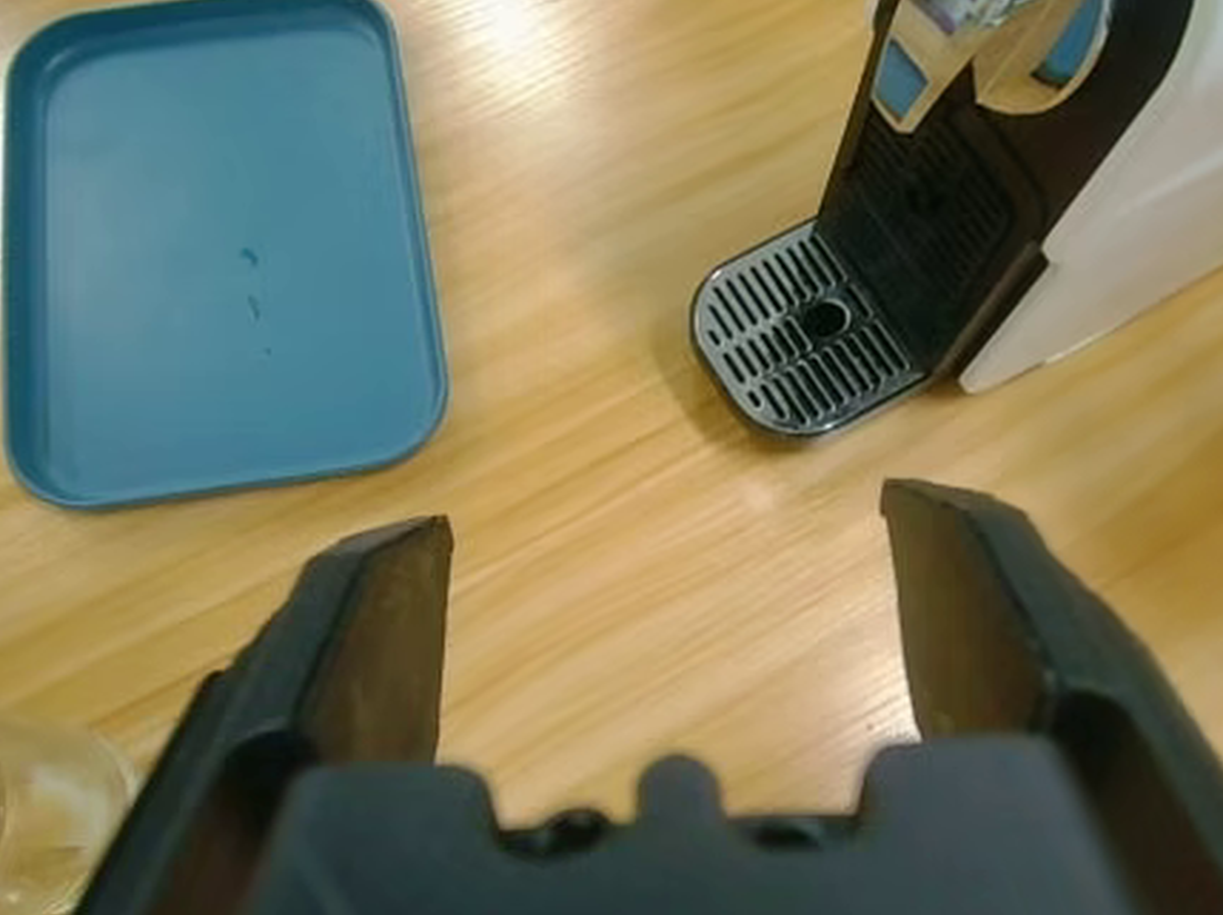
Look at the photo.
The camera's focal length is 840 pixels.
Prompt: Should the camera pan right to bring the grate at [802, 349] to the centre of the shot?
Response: yes

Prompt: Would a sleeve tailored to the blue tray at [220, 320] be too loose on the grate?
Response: yes

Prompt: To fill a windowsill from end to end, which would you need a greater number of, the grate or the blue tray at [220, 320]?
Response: the grate

